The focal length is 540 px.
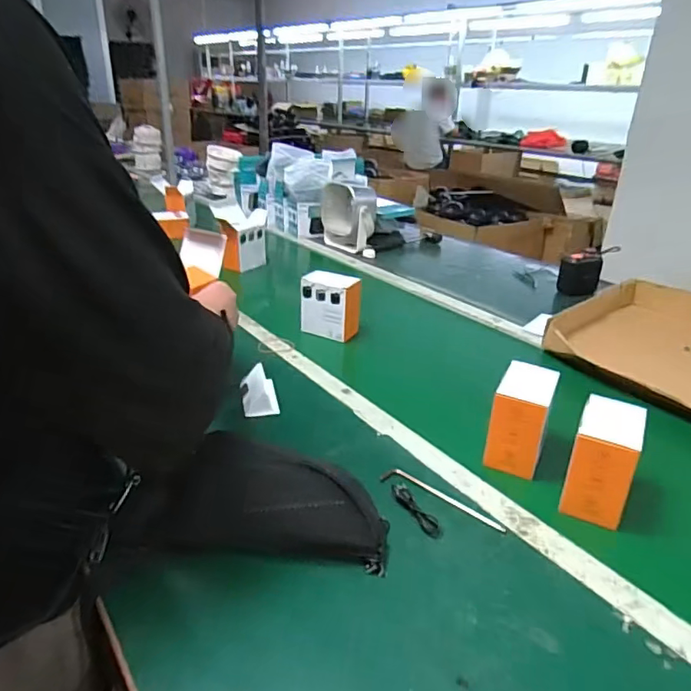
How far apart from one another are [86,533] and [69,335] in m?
0.206

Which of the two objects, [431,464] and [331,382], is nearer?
[431,464]

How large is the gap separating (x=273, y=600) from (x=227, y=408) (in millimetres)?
326

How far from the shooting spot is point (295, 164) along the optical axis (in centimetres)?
169.1

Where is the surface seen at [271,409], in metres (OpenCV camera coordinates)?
(-0.111, 0.096, 0.811)

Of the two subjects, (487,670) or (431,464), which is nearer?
(487,670)

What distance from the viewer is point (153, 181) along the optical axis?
1.819 meters

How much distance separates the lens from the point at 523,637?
48.7 centimetres

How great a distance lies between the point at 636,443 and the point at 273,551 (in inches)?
15.74

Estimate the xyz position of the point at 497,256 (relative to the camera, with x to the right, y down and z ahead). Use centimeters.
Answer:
(44.1, -26.0, 157.4)

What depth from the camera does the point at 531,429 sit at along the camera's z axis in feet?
2.194

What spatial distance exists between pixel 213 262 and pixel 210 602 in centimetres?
47.8

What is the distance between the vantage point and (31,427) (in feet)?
1.491

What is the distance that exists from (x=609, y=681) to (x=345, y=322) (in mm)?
698

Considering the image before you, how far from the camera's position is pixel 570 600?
1.707ft

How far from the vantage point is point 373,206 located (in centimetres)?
157.0

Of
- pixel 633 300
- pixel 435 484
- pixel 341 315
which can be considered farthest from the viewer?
pixel 633 300

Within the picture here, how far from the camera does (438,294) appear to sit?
50.23 inches

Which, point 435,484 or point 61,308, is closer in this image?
point 61,308

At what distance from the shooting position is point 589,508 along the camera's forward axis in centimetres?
61.7

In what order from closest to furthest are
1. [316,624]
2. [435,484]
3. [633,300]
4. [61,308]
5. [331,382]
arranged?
[61,308]
[316,624]
[435,484]
[331,382]
[633,300]

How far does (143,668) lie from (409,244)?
1.428m

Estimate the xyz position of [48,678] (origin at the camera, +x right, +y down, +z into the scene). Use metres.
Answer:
(-0.345, 0.387, 0.628)
